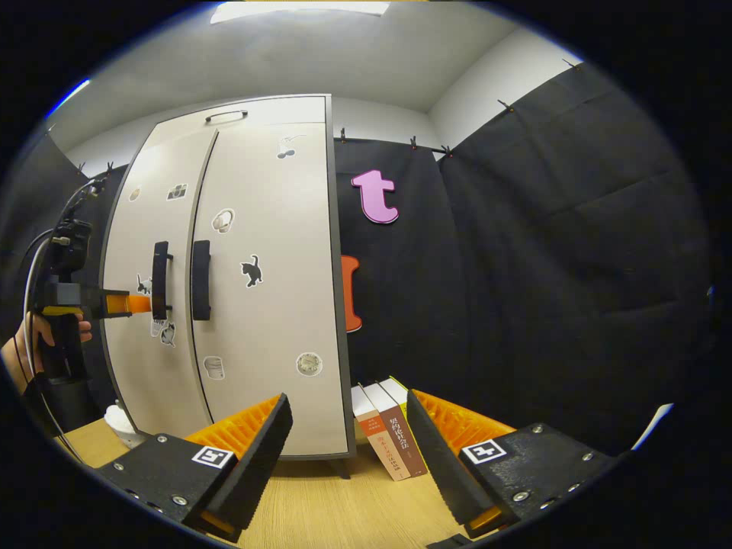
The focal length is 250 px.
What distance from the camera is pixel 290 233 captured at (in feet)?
1.331

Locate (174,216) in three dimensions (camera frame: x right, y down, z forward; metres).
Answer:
(-0.366, -0.132, 0.354)

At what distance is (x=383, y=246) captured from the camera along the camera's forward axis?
958 millimetres

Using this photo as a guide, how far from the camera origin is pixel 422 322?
915mm

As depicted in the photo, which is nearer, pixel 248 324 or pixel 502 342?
pixel 248 324

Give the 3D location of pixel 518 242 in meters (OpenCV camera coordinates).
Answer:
(0.544, -0.132, 0.737)

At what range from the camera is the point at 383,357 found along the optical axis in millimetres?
871

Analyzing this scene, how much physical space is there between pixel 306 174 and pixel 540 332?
0.830 m

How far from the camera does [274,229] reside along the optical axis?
40.0 centimetres

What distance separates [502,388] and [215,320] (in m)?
0.932

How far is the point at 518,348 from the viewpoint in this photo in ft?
2.277

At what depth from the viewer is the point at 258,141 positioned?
427 mm

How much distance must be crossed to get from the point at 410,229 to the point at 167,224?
86.7 centimetres

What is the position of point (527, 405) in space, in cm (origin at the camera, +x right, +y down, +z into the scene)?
(57.1, 49.7, 58.5)

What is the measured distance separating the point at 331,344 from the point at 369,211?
0.720 metres

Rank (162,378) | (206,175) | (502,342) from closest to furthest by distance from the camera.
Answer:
(162,378)
(206,175)
(502,342)

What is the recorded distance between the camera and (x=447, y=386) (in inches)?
33.83

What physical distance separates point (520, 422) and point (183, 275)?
3.564 feet

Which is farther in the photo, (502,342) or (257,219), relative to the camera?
(502,342)

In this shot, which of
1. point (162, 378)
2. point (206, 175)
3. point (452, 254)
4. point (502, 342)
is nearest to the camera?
point (162, 378)

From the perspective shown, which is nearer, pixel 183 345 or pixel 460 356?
pixel 183 345

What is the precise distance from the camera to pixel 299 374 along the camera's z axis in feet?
1.200

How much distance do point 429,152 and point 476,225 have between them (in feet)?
1.812
